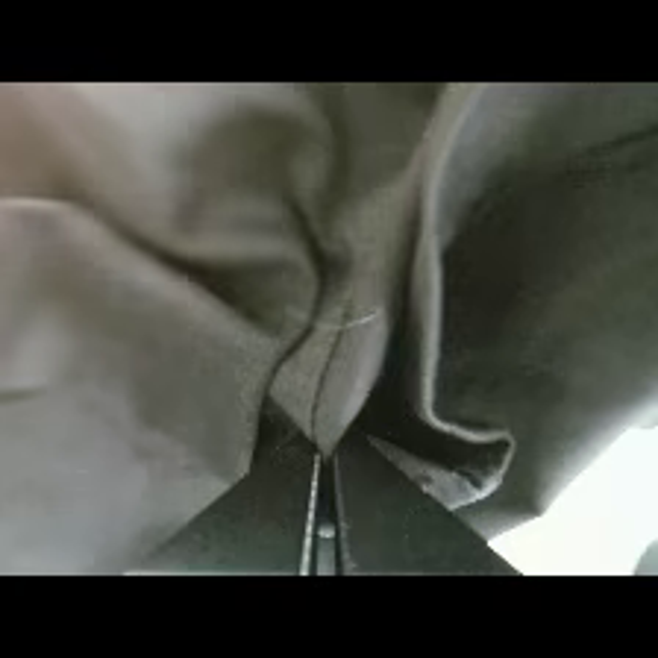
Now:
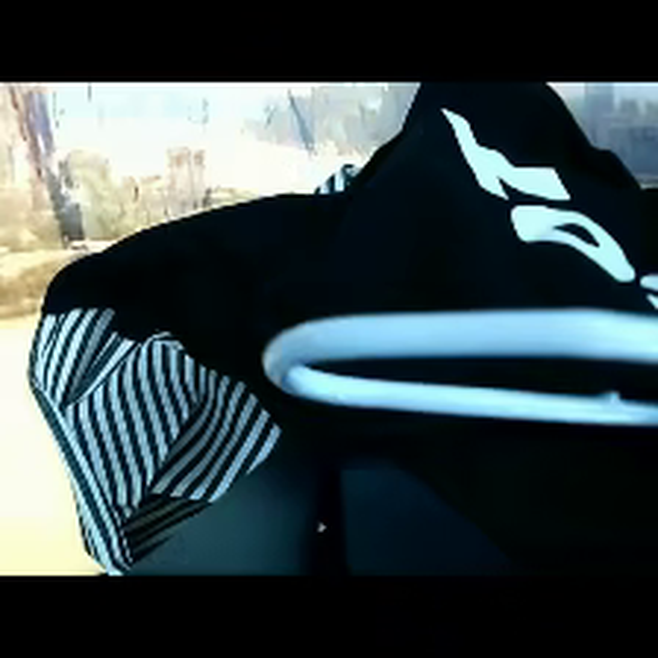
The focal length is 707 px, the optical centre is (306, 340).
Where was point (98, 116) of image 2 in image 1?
out of view
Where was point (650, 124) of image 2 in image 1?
out of view
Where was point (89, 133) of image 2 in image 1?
out of view
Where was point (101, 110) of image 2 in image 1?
out of view
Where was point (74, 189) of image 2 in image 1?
out of view
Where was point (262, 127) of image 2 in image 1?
out of view
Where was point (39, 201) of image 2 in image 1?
out of view
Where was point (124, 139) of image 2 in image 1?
out of view
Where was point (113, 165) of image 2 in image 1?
out of view
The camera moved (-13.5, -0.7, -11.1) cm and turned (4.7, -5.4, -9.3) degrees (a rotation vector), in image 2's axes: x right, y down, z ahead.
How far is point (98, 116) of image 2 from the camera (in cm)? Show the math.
In image 1: out of view, so can't triangulate
Estimated depth ≈ 33.1 cm
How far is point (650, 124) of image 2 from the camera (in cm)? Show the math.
In image 1: out of view, so can't triangulate
Estimated depth ≈ 47.3 cm
